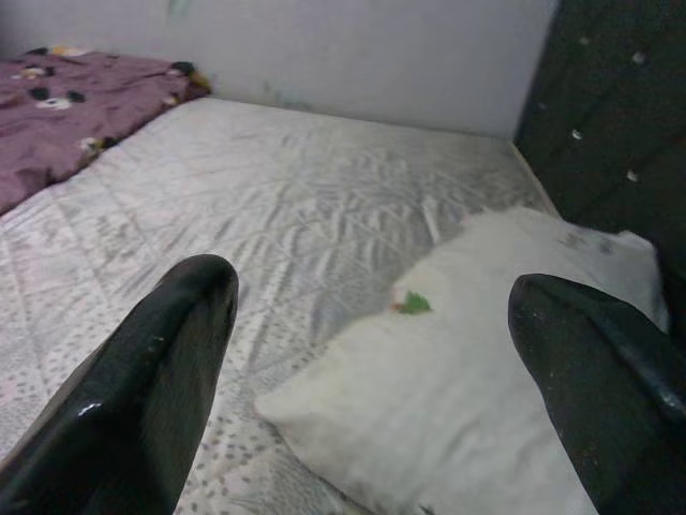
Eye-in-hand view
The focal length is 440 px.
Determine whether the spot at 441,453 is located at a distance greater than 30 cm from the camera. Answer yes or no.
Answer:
yes
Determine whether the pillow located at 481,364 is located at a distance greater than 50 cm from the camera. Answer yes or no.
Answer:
no
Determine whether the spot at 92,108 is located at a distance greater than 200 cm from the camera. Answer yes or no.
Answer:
no
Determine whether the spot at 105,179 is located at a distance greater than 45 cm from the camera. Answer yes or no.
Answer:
yes
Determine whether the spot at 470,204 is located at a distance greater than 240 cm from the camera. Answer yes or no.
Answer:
no
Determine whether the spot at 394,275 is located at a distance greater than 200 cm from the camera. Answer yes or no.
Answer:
no
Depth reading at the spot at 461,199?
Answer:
105.5 cm
